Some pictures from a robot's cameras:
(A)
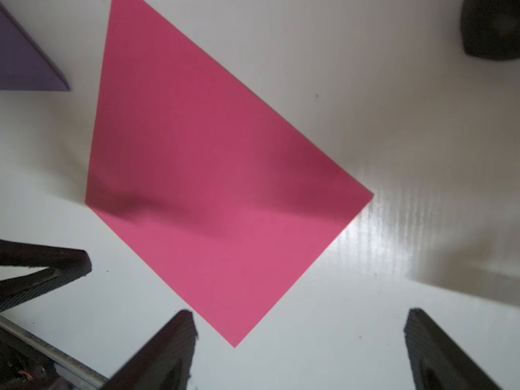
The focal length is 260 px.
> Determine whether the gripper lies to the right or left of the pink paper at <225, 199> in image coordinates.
right
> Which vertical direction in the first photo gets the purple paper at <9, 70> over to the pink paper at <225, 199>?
down
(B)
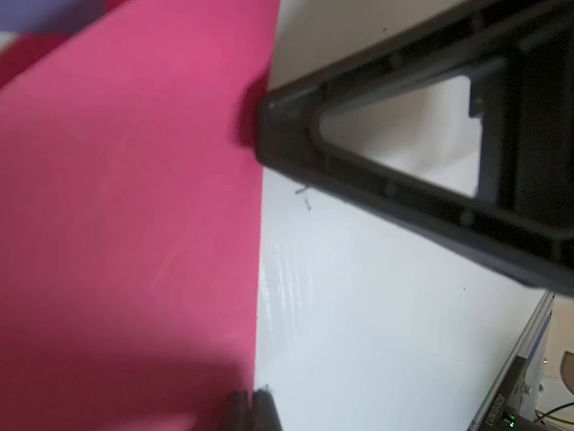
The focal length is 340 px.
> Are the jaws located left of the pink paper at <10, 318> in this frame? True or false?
false
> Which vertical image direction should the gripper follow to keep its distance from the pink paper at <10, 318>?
down
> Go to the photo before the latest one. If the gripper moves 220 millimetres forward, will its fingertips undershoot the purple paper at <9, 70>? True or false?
false
